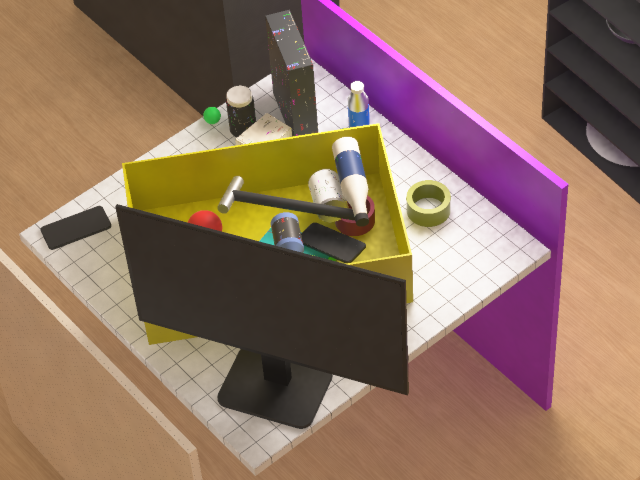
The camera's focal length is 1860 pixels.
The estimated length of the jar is 0.11 meters.
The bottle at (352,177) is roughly 0.06 meters across.
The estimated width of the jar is 0.06 meters.
